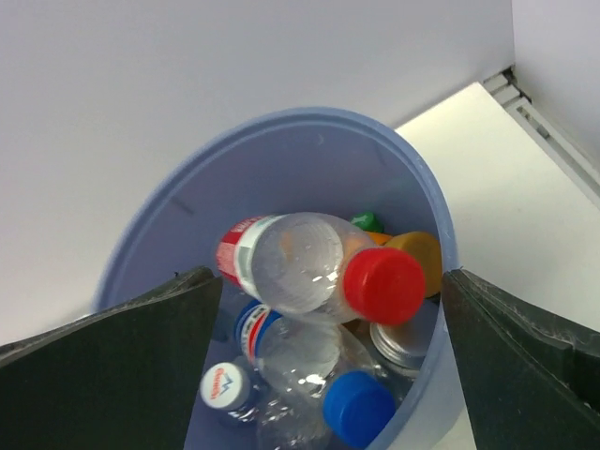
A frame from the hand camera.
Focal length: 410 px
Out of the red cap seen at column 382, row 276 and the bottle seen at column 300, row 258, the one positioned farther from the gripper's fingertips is the bottle.
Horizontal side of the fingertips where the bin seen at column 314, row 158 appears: left
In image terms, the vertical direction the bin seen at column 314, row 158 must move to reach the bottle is down.
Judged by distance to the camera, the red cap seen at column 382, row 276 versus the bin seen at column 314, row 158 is closer.
